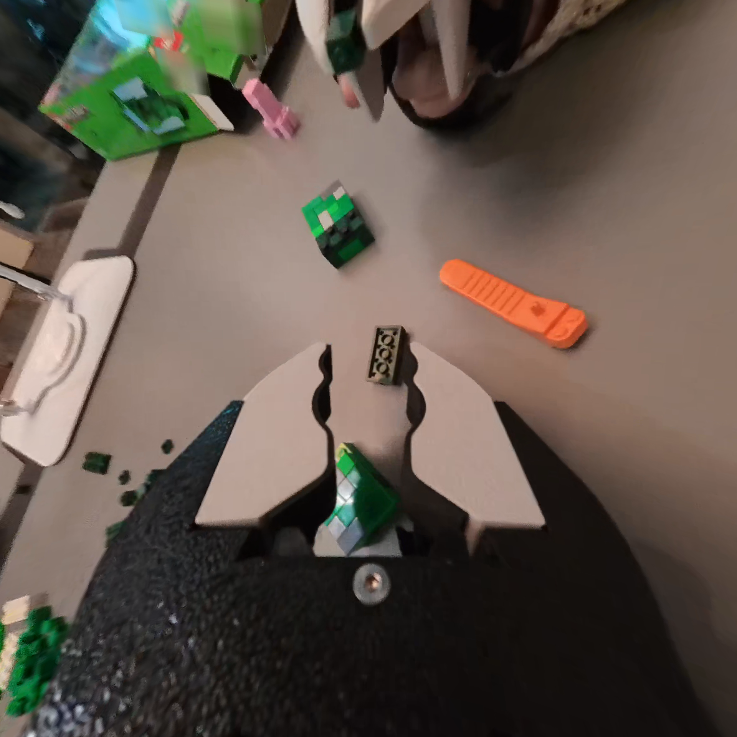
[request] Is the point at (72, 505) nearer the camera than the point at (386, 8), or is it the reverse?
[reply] point at (386, 8)
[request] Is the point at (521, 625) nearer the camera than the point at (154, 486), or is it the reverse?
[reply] point at (521, 625)
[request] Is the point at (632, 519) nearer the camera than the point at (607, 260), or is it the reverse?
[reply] point at (632, 519)
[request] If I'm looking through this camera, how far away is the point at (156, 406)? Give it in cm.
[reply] 25.5
